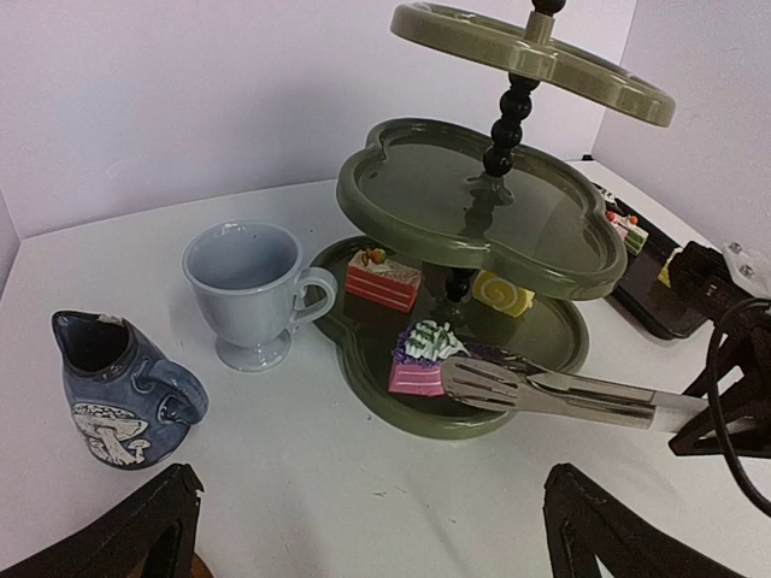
[request] Which of the smaller blue cup at <115, 388> or the pale cup at <254, 293> would a wiper moving upward from the image's bottom border reach sooner?
[reply] The smaller blue cup
[request] Suppose the pale cup at <254, 293> slid a tiny bit left within the picture. Would its on-screen distance from the smaller blue cup at <115, 388> grow?
[reply] No
[request] Reading the photo as a north-up map, which of the smaller blue cup at <115, 388> or the pale cup at <254, 293> would you reach first when walking in from its northern edge?
[reply] The pale cup
[request] If a tool must reach the smaller blue cup at <115, 388> from the side not facing the pink cake at <422, 359>, is that right or left, from the camera's view?
[reply] Left
[request] In the camera's view, should the gripper head left or right to get from the pink cake at <422, 359> to the pale cup at <254, 293>?
[reply] Left
